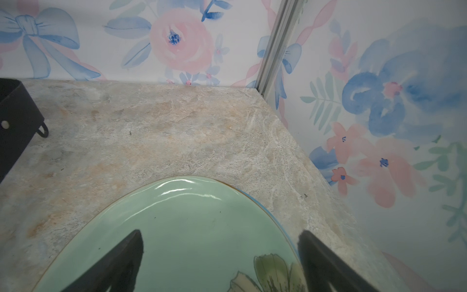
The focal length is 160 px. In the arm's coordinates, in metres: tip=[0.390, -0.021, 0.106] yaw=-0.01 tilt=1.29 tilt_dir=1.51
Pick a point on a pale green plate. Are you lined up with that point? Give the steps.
Pale green plate: at (218, 245)
Going straight down, the gripper lands at: (204, 273)
Gap right in the picture ~ 0.011 m
Gap up in the picture ~ 0.021 m
Picture right, in the arm's axes = (cos(yaw), sin(yaw)) = (cos(-0.01), sin(-0.01)) = (1.000, -0.010)
Picture up, in the arm's axes = (-sin(yaw), cos(yaw)) = (0.010, 1.000)
Move = gap right * picture right + gap up * picture up = 0.011 * (1.000, -0.010) + 0.021 * (0.010, 1.000) = (0.011, 0.021) m
Goal = tip + move = (0.390, -0.021) + (0.011, 0.021) = (0.401, 0.000) m
Distance to move = sqrt(0.011**2 + 0.021**2) = 0.024 m
Lined up (within 0.02 m)? 0.024 >= 0.02, so no
